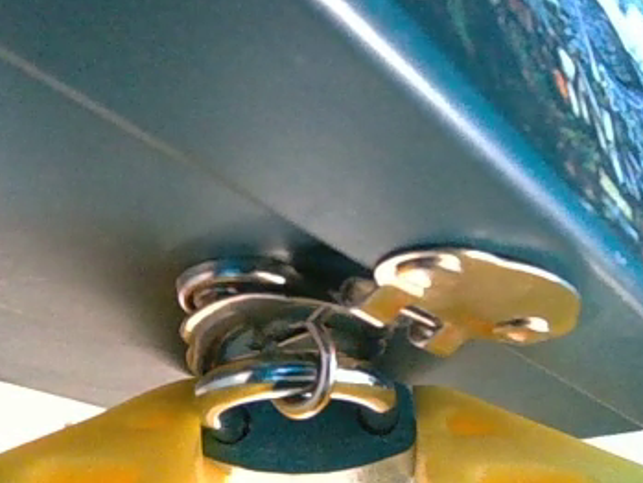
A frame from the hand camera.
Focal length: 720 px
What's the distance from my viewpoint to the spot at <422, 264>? around 6.6 centimetres
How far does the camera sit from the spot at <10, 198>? around 6.7 centimetres
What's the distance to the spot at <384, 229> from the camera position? around 6.3 centimetres
